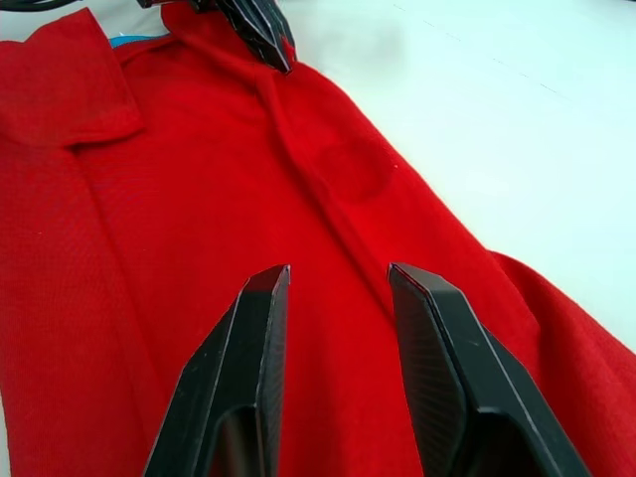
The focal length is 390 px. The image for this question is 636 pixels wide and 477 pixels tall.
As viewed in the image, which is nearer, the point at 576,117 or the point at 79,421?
the point at 79,421

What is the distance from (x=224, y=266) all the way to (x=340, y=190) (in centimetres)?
7.1

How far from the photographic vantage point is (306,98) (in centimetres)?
25.2

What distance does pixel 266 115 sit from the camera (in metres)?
0.244

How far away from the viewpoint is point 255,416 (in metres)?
0.056

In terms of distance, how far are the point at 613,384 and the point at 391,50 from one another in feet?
0.883

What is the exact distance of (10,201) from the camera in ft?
0.631

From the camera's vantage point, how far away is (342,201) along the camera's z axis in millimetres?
198

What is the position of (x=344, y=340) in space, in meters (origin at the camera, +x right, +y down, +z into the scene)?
(0.010, 0.041, 0.152)

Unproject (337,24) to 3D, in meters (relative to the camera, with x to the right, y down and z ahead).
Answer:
(0.016, -0.181, 0.333)

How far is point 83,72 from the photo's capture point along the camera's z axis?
0.840ft

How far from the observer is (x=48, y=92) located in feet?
0.792

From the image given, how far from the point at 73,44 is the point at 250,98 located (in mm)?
131

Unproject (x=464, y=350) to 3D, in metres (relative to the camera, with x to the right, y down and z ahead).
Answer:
(0.024, 0.019, 0.063)

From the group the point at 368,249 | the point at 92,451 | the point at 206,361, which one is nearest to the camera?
the point at 206,361

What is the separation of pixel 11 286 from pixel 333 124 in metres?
0.181

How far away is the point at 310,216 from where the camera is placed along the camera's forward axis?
194 millimetres

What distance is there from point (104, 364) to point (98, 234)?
6.6 cm

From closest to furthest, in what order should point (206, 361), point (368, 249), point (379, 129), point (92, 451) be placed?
point (206, 361), point (92, 451), point (368, 249), point (379, 129)

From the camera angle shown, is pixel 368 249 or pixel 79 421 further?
pixel 368 249

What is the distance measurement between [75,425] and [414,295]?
129 mm

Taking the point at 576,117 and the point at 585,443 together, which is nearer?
the point at 585,443

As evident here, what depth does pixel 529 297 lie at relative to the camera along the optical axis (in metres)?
0.167
